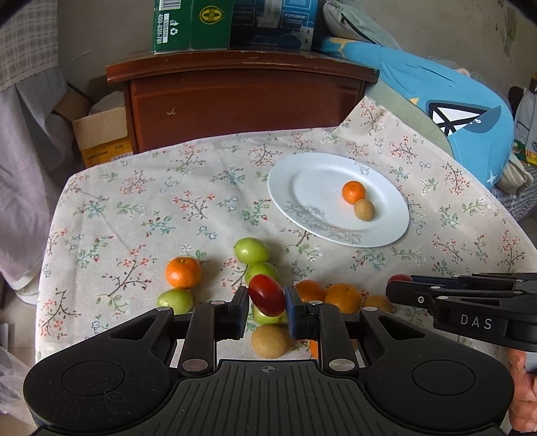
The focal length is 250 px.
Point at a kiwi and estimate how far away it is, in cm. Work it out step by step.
Location: (363, 210)
Edges: (364, 198), (364, 221)
Size in the image = 221 - 198 = 23 px
True size ≈ 2.9 cm
Depth = focal length · true size / size in the image = 250 · 2.9 / 23 = 31.5 cm
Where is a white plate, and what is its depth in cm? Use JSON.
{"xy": [311, 181], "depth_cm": 36.0}
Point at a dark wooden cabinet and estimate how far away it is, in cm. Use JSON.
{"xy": [242, 97], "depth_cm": 37.7}
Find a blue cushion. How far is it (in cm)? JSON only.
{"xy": [462, 107], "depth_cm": 27.0}
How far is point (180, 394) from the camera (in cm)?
4.8
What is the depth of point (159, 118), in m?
0.346
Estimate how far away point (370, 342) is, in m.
0.078
